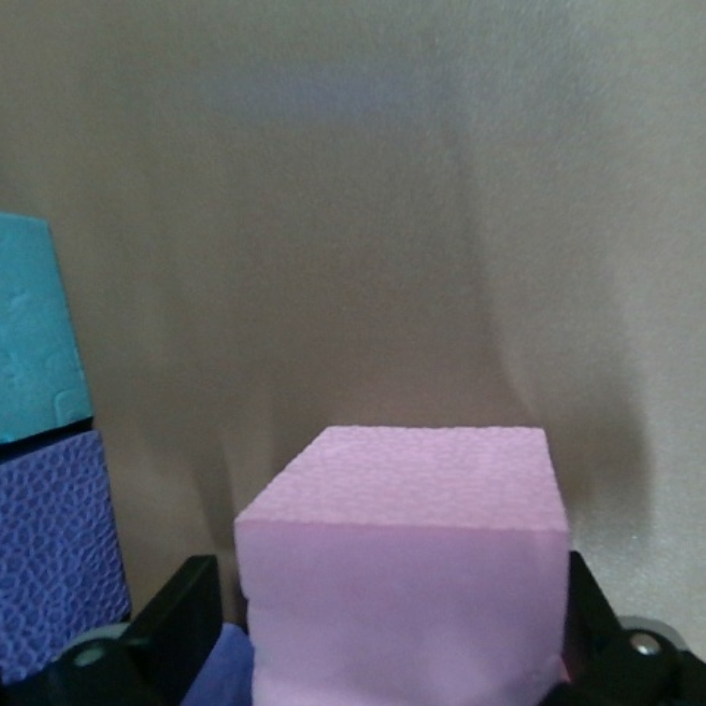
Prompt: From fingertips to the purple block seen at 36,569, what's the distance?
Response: approx 9.1 centimetres

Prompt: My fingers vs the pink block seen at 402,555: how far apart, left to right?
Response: About 0.6 centimetres to the right.

